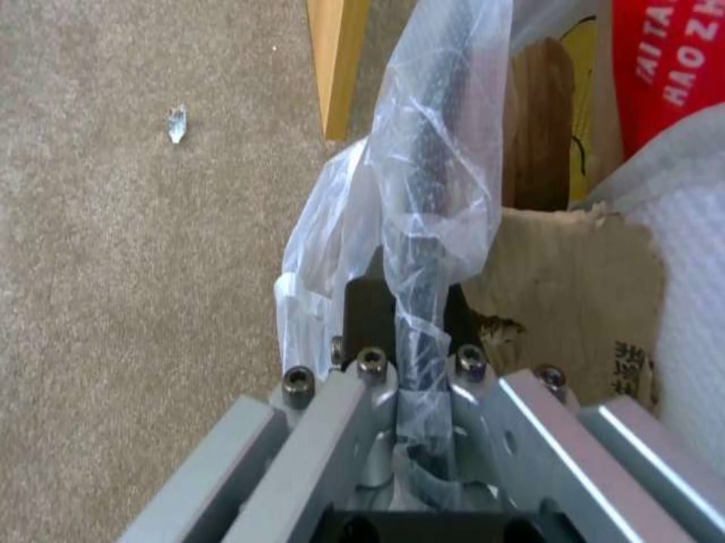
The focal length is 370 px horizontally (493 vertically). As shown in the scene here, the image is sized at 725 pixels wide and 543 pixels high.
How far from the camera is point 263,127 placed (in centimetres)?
42.8

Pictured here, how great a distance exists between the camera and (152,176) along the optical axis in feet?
1.250

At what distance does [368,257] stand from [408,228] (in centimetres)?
3.5

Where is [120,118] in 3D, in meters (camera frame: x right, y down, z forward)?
(-0.263, -0.125, 0.395)

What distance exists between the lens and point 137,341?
32.9 centimetres

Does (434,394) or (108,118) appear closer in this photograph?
(434,394)

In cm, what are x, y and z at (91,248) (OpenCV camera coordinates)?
(-25.7, -1.7, 34.6)

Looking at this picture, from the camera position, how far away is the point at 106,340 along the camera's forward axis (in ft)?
1.063

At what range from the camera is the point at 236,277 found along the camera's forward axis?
36.6cm

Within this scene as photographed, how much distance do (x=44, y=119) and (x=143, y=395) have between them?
252 mm

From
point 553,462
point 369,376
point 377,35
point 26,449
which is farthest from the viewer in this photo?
point 377,35

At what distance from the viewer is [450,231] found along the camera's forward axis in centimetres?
10.9

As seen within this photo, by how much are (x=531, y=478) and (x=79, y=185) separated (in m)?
0.438

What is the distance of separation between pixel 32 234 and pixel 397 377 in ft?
1.311

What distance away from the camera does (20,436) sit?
0.291 metres

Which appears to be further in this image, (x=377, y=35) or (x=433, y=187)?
(x=377, y=35)

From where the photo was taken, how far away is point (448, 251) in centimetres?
10.9

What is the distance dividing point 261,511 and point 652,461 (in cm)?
7.2

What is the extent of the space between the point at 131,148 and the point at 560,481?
444mm

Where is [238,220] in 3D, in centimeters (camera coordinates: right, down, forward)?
(-13.0, -4.1, 38.5)

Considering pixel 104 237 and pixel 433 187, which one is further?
pixel 104 237

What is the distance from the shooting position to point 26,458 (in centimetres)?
28.8

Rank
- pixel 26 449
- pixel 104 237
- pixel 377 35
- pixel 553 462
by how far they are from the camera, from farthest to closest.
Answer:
pixel 377 35 > pixel 104 237 > pixel 26 449 > pixel 553 462
